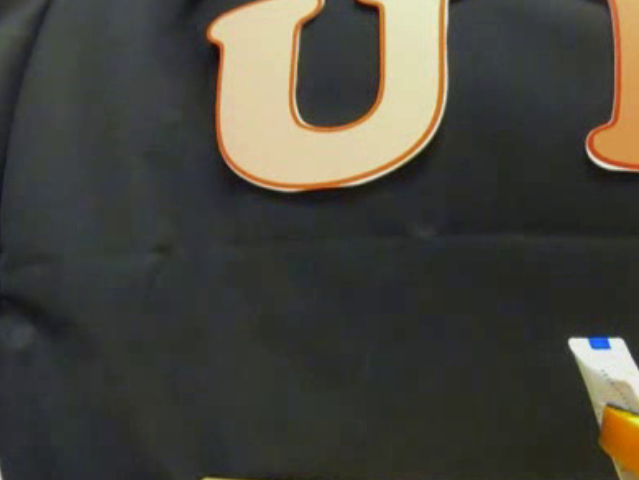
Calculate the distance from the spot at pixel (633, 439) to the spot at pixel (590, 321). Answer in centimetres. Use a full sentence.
The distance of the spot at pixel (633, 439) from the spot at pixel (590, 321) is about 32.8 cm.
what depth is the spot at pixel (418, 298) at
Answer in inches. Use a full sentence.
The spot at pixel (418, 298) has a depth from the camera of 21.9 in.
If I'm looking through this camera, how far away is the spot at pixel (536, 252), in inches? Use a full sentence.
The distance between the lens and the spot at pixel (536, 252) is 20.3 in.
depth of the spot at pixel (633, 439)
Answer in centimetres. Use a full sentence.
The range from the camera to the spot at pixel (633, 439) is 19.7 cm.
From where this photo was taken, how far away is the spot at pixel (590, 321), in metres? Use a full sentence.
In this image, the depth of the spot at pixel (590, 321) is roughly 0.495 m.
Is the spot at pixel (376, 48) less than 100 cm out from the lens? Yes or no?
yes
